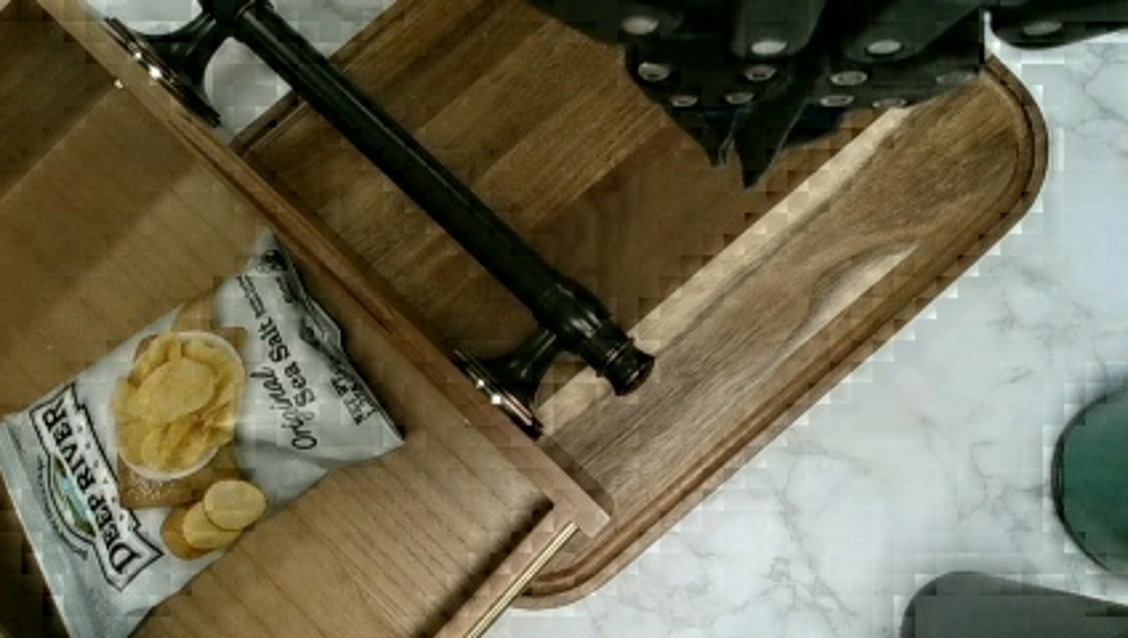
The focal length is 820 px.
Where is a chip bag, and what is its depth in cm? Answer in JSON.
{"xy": [171, 439], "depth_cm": 36.9}
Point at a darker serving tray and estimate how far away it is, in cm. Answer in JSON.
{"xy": [823, 280], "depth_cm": 43.2}
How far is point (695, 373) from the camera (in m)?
0.43
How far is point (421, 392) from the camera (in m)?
0.41
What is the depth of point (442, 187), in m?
0.38
